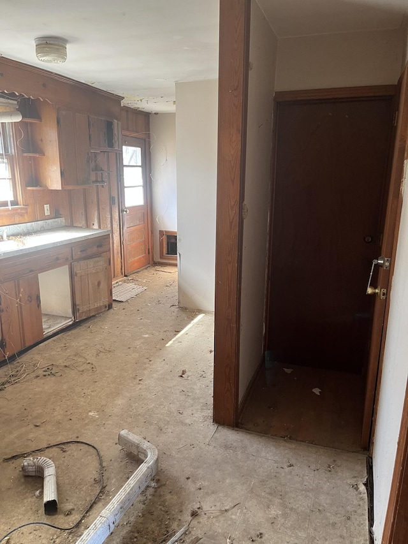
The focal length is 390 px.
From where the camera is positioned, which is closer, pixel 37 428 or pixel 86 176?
pixel 37 428

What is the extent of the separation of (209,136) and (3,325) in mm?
2588

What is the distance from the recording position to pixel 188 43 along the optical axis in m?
2.82

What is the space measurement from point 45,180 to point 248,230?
2.56 meters

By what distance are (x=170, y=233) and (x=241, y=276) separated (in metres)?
4.15

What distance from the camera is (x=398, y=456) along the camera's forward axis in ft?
3.78

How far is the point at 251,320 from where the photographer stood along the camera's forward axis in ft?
8.73

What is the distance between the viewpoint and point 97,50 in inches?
116

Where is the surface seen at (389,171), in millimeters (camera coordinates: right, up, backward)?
(1197, 647, -2506)

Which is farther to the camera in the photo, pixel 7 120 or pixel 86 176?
pixel 86 176

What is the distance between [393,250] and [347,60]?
1.44 metres

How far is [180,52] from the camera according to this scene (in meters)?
3.03

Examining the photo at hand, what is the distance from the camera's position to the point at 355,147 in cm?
266

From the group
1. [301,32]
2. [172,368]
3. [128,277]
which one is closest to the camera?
[301,32]

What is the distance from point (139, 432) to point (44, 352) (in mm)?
1453

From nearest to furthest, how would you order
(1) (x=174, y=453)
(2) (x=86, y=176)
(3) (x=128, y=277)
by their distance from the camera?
(1) (x=174, y=453), (2) (x=86, y=176), (3) (x=128, y=277)

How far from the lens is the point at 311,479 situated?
192cm

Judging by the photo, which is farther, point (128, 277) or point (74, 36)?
point (128, 277)

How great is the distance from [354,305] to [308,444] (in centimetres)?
115

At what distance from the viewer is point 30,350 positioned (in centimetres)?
334

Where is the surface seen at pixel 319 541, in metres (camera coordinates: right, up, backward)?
(0.47, -1.10, -1.59)

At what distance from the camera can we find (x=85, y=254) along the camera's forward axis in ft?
12.6

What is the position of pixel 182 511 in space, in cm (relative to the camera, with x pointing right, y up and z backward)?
(-10, -107, -173)
